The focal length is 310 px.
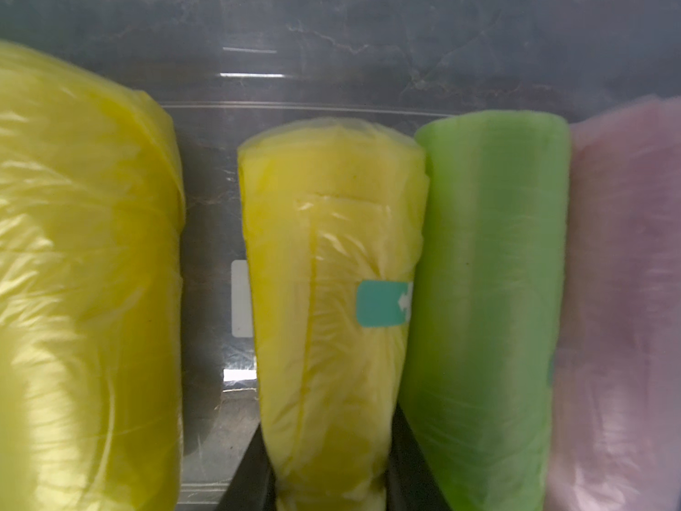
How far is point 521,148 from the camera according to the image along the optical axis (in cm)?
8.8

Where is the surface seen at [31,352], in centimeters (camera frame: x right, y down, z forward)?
(-8.1, 2.4, 7.8)

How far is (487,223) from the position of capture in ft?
0.291

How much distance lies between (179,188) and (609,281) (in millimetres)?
140

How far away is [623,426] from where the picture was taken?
98 mm

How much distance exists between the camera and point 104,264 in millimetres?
85

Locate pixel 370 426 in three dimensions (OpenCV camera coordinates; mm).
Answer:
(6, 35, 68)

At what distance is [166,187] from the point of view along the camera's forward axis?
0.098 m

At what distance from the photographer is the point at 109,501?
0.284 feet

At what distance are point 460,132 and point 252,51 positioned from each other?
0.089m

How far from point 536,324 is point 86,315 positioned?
0.419 ft

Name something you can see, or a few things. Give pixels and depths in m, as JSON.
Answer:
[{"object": "pink roll", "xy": [643, 294], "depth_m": 0.095}, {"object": "green roll", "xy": [490, 294], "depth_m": 0.090}]

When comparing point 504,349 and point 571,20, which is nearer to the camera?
point 504,349

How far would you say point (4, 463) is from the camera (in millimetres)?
80

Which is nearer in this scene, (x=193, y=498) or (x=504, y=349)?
(x=504, y=349)

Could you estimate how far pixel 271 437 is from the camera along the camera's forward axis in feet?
0.222

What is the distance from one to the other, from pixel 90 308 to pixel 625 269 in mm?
155

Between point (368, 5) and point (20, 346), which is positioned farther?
point (368, 5)
